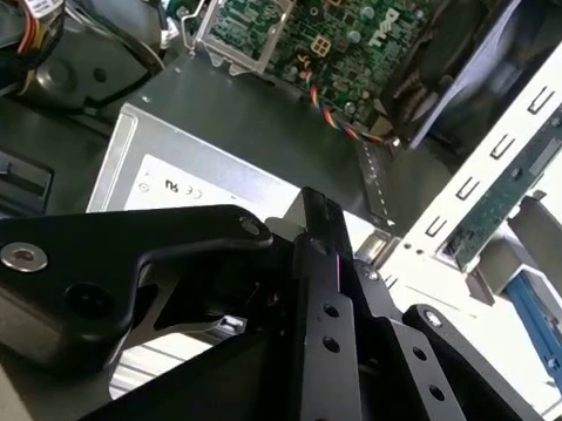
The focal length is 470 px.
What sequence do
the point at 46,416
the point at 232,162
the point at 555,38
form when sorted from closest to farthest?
1. the point at 46,416
2. the point at 555,38
3. the point at 232,162

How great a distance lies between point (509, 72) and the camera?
188 mm

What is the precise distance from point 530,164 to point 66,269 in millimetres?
309

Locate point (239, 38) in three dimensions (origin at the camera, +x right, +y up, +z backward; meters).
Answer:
(-0.028, 0.117, -0.322)

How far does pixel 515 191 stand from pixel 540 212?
0.07 metres

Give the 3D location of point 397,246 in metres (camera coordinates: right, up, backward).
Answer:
(0.054, -0.017, -0.215)

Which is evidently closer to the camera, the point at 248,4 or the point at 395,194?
the point at 395,194

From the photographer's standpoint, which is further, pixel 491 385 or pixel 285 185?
pixel 285 185

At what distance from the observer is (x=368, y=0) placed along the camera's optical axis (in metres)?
0.31

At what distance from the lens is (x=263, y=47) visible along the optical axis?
12.36 inches

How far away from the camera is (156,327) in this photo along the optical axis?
0.318 ft

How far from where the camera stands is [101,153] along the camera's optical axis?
0.36m

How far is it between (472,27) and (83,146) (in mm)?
285

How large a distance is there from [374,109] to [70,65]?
22.5cm

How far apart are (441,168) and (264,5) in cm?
17.1

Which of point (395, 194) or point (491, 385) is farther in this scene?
point (395, 194)

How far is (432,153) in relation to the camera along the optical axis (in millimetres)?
216

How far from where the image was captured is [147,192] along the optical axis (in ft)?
0.73

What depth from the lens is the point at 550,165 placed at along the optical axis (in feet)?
0.95

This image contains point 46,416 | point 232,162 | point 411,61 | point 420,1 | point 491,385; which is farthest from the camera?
point 420,1

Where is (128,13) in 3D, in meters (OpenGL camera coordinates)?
(-0.104, 0.135, -0.325)

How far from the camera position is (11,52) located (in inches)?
11.42

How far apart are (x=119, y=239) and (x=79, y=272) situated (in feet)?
0.04
